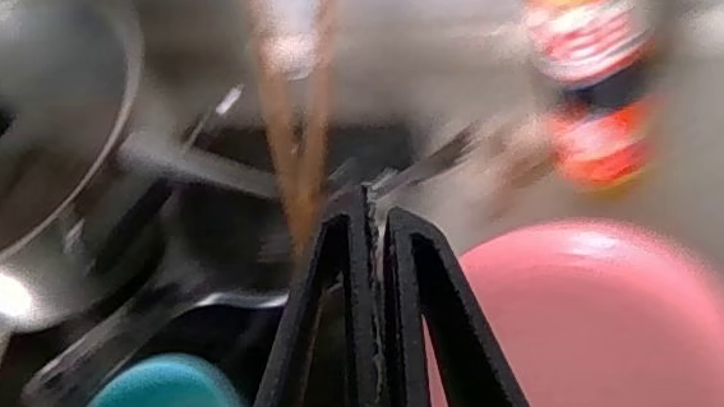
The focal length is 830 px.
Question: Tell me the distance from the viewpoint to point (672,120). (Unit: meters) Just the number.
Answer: 0.575

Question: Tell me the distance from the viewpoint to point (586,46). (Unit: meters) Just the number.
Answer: 0.430

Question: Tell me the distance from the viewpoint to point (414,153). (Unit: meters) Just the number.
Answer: 0.600

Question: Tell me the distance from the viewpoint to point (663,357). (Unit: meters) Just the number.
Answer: 0.493

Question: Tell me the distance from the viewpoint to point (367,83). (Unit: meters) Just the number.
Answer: 0.628

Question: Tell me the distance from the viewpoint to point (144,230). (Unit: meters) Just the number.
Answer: 0.550

